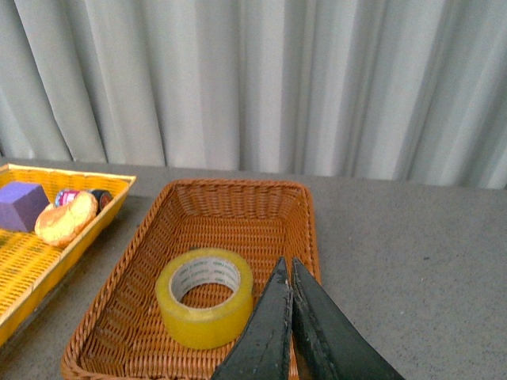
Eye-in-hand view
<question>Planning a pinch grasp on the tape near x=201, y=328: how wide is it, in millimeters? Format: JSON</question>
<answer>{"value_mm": 102}</answer>
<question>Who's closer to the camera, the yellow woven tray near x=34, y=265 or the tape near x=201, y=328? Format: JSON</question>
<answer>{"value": "tape"}</answer>
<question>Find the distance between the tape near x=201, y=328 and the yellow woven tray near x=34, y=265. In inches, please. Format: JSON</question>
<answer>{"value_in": 11.9}</answer>
